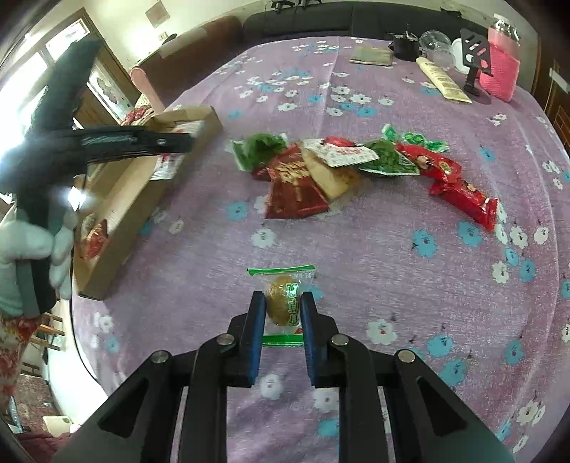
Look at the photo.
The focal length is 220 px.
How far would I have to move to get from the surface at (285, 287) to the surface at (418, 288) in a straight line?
Approximately 0.094 metres
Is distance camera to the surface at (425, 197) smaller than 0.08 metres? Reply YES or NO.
NO
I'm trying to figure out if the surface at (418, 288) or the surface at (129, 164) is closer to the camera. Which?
The surface at (418, 288)
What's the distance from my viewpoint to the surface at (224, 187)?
Approximately 0.219 metres
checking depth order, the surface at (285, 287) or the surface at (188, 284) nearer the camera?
The surface at (285, 287)
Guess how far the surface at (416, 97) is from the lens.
Approximately 0.212 metres
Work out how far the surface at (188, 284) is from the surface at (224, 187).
Approximately 0.105 metres
